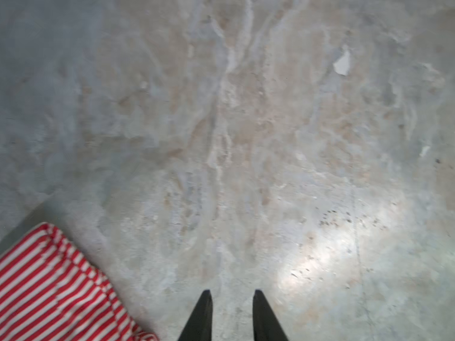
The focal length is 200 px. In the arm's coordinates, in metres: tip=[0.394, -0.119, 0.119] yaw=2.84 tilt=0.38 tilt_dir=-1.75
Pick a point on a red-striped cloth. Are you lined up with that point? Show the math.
Red-striped cloth: at (41, 307)
Spot straight below the gripper: (234, 226)
Error right in the image ≈ -0.187 m
Error up in the image ≈ -0.070 m
Image right, in the arm's axes = (cos(yaw), sin(yaw)) = (cos(2.84), sin(2.84)) = (-0.955, 0.297)
Image up, in the arm's axes = (-sin(yaw), cos(yaw)) = (-0.297, -0.955)
Move = error right × image right + error up × image up = -0.187 × (-0.955, 0.297) + (-0.070) × (-0.297, -0.955) = (0.199, 0.011) m
New position = tip + move = (0.394, -0.119) + (0.199, 0.011) = (0.593, -0.108) m
Distance to move = √(0.199² + 0.011²) = 0.199 m
Lined up (within 0.02 m)? 0.199 ≥ 0.02, so no
